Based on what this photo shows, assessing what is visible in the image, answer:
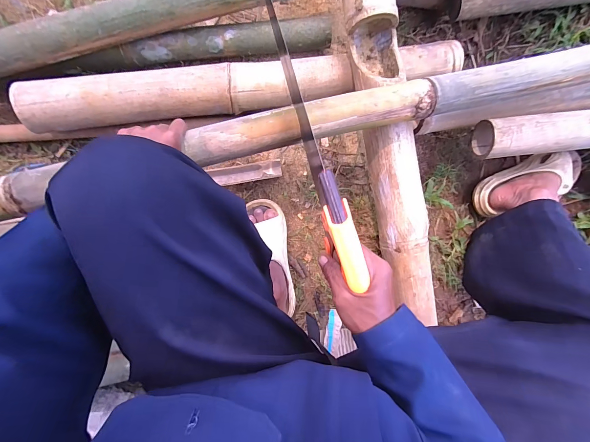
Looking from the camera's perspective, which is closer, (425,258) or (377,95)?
(377,95)

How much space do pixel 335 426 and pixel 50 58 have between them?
0.69m

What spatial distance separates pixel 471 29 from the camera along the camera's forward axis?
69.4 cm

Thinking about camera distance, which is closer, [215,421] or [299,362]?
[215,421]

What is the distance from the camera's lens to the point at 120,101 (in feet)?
1.64

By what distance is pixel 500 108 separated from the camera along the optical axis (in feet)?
1.71

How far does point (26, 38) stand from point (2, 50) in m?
0.04

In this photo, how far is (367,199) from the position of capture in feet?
2.19

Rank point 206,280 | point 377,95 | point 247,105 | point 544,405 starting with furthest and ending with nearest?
1. point 247,105
2. point 377,95
3. point 544,405
4. point 206,280

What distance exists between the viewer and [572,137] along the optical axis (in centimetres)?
51.9

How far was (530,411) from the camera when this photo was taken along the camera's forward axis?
13.50 inches

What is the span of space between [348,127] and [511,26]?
585mm

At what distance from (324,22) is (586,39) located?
63.7cm

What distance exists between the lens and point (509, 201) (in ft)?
2.03

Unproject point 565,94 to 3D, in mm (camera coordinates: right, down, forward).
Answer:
(530, -249, 562)

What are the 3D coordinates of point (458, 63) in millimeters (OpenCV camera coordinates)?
(345, -333, 608)

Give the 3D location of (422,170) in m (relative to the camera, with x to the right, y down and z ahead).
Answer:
(0.299, -0.118, 0.676)

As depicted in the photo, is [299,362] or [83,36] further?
[83,36]

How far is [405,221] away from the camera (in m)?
0.54

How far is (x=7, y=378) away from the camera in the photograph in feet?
0.64

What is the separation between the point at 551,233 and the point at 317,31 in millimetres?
583

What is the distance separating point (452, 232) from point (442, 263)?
79mm

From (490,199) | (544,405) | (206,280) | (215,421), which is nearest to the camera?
(215,421)
